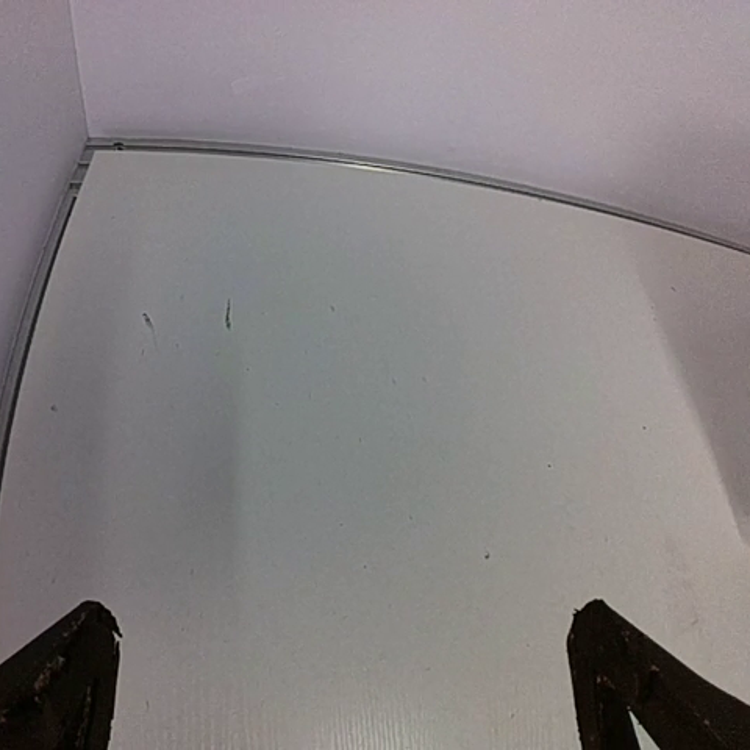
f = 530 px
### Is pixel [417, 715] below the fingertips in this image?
Yes

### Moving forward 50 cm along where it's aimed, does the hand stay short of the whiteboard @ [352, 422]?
No

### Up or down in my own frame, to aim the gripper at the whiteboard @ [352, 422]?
Down

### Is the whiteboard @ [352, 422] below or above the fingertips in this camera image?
Above

